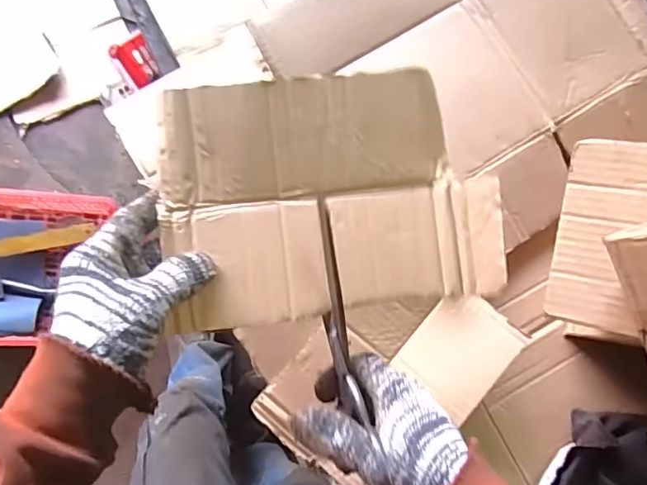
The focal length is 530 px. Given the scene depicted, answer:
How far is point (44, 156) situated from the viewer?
117.7cm

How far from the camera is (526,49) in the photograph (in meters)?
0.583

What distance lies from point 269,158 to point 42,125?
1.014 m

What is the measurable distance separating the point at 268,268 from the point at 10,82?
1072mm

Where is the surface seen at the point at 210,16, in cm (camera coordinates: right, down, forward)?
(-12.3, -24.7, 57.1)

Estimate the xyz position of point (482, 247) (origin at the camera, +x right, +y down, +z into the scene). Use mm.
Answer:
(122, 4, 408)

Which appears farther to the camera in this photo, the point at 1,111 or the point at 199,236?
the point at 1,111

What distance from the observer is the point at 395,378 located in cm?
39.5

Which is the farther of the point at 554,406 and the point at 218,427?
the point at 218,427

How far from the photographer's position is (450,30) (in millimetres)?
576

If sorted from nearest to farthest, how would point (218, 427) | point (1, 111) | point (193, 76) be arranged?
point (193, 76)
point (218, 427)
point (1, 111)

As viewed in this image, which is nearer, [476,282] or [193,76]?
[476,282]

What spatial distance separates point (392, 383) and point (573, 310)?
187 mm

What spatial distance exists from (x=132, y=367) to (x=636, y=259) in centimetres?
37.0

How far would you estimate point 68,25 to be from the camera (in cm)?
118.4

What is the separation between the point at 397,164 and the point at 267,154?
0.101 m

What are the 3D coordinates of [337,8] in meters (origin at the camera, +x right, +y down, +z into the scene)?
(0.014, -0.249, 0.561)

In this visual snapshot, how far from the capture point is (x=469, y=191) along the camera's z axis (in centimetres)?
41.3

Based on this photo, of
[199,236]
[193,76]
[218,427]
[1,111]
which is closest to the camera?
[199,236]

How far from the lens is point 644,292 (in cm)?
40.8

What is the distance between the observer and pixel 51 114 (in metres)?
1.191

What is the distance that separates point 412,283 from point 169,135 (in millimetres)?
216

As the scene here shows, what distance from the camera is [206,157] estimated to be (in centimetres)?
39.3
